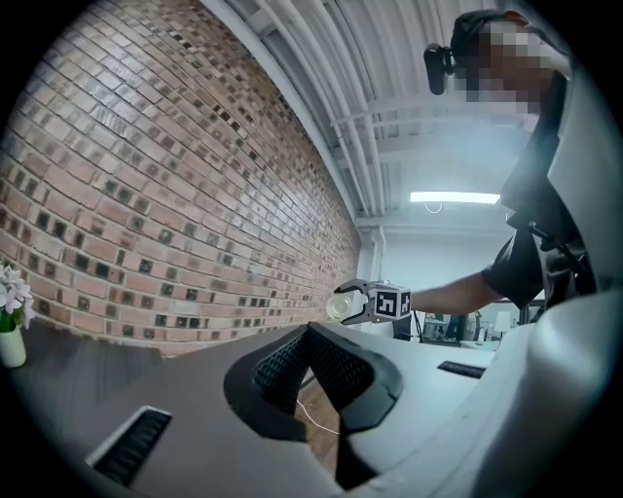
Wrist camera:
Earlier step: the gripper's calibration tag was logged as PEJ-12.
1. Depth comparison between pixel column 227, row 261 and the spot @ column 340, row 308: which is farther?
Pixel column 227, row 261
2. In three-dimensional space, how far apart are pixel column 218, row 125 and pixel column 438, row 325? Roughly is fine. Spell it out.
Three hundred sixty-five centimetres
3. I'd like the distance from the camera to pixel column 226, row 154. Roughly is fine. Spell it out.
Fifty-five centimetres
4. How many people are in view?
There is one person in view.
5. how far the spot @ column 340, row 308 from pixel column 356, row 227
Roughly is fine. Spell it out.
Two hundred forty-four centimetres
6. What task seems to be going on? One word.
Grasping
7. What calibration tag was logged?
The logged calibration tag was PEJ-12.
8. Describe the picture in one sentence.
A fisheye wrist view shows dark gripper jaws in front, a person in a cap at the right holding out a gripper with a clear round object, and a brick wall at the left.
